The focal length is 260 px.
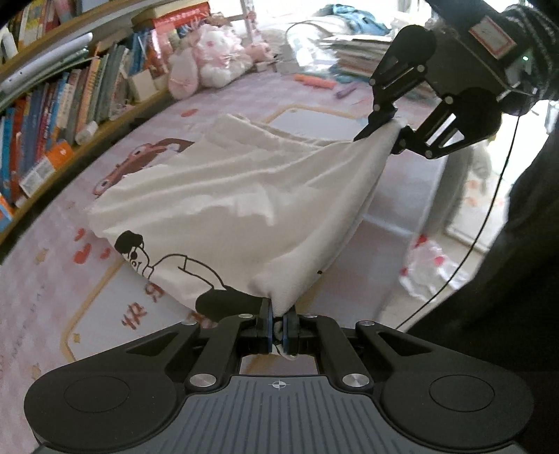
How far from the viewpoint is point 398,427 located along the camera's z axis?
0.04 meters

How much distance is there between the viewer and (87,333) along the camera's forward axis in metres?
0.21

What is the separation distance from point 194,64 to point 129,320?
0.57 m

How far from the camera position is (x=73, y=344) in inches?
7.87

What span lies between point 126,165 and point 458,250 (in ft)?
4.21

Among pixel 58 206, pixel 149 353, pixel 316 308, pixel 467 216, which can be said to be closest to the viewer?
pixel 149 353

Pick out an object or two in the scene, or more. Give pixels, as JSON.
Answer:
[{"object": "white T-shirt", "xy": [223, 196]}, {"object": "pink play mat", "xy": [56, 279]}, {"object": "crumpled plastic bag", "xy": [426, 268]}, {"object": "bookshelf", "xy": [52, 115]}, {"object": "black cable", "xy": [487, 218]}]

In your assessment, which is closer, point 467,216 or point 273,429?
point 273,429

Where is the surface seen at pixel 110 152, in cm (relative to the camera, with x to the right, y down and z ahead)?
(-36.4, -18.6, 44.9)

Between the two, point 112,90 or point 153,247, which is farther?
point 112,90

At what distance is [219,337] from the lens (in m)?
0.08

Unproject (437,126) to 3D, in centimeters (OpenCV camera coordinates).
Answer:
(12.8, -9.2, 17.0)

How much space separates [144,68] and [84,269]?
1.750 feet

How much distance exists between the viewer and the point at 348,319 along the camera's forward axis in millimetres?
193

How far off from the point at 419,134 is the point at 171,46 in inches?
26.19

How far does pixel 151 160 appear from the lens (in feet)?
1.27

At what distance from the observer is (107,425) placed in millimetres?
36

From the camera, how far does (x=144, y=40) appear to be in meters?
0.45
